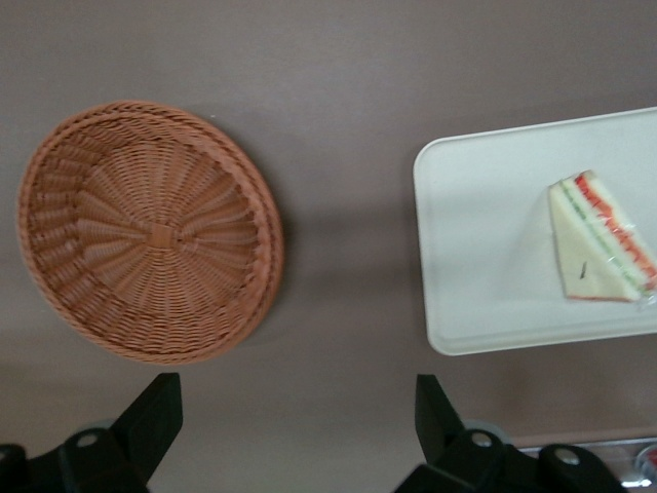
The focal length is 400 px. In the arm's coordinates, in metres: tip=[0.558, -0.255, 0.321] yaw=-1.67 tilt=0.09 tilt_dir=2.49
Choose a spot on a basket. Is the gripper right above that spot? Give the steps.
Basket: pixel (149, 223)
Where the gripper would land: (331, 231)
Gap right in the image ≈ -0.213 m
Gap up in the image ≈ 0.014 m
Image right, in the arm's axes = (cos(yaw), sin(yaw)) = (cos(-1.67), sin(-1.67)) = (-0.099, -0.995)
Image up, in the arm's axes = (-sin(yaw), cos(yaw)) = (0.995, -0.099)
Move = gap right * image right + gap up * image up = -0.213 * (-0.099, -0.995) + 0.014 * (0.995, -0.099) = (0.035, 0.211) m
New position = tip + move = (0.558, -0.255) + (0.035, 0.211) = (0.593, -0.044) m
Distance to move = sqrt(0.035^2 + 0.211^2) = 0.214 m
Lined up (within 0.02 m)? 0.214 >= 0.02, so no
